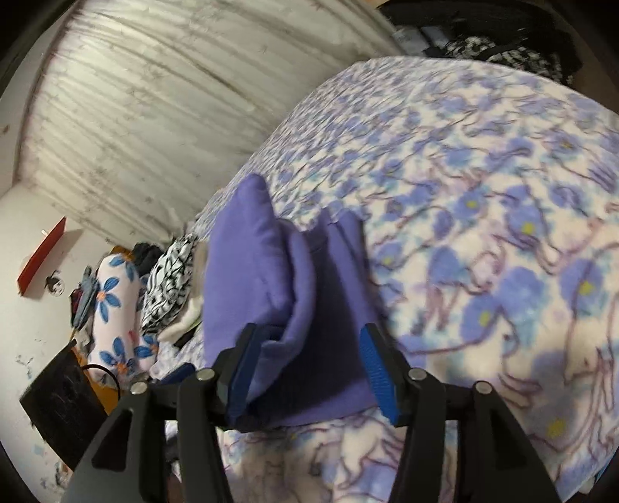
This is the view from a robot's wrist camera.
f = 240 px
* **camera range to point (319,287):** 0.290m
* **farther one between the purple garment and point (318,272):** Point (318,272)
